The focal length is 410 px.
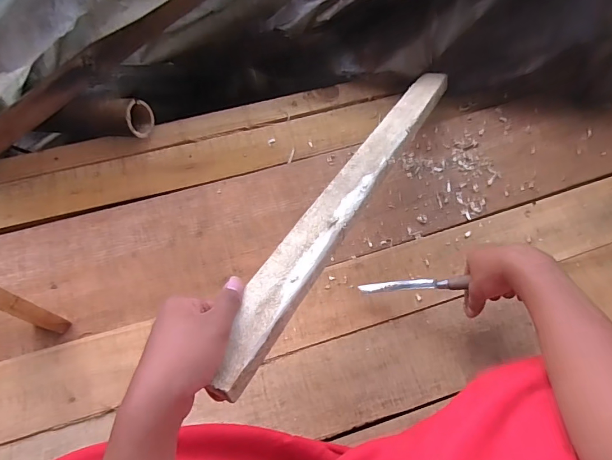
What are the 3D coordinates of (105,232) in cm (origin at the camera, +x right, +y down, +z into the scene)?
(-32.1, 0.5, 66.8)

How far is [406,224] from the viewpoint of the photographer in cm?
67.2

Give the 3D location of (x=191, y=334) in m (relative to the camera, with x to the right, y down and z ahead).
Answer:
(-0.092, 0.084, 0.331)

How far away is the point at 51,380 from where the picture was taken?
568 mm

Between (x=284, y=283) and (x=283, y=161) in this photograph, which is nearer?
(x=284, y=283)

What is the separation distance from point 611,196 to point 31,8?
0.96 m

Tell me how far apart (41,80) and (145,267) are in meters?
0.39

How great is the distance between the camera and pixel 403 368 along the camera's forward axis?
1.854 ft

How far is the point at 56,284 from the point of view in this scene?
2.110 feet

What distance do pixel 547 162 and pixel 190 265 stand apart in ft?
2.08

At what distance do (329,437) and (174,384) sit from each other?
30.2cm

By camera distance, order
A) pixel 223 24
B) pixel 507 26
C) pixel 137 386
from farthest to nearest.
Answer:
pixel 223 24 → pixel 507 26 → pixel 137 386

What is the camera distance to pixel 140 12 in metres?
0.70

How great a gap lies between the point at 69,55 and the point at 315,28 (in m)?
0.43

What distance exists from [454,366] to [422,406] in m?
0.07

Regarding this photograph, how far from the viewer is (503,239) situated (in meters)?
0.65

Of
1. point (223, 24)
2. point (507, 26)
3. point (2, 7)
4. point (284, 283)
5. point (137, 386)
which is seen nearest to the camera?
point (137, 386)

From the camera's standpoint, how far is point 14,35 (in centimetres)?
61.4

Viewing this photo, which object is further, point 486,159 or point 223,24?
point 223,24

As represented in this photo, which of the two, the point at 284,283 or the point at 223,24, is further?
the point at 223,24

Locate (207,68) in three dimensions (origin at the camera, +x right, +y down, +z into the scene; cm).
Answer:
(-26.0, -42.9, 110.3)

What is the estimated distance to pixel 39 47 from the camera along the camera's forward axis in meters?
0.62

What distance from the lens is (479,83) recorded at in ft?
2.49
